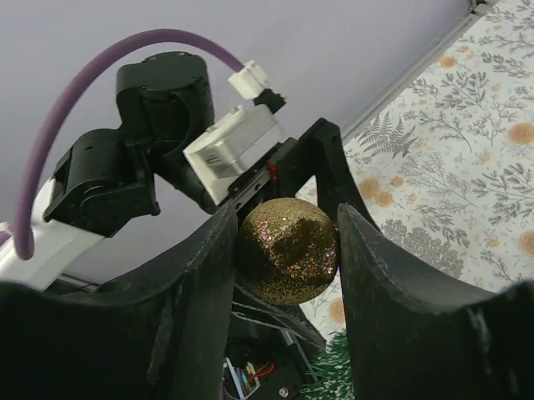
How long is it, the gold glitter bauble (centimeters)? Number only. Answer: 3.5
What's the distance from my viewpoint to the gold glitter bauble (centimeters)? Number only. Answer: 12.3
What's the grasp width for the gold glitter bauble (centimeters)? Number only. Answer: 2.5
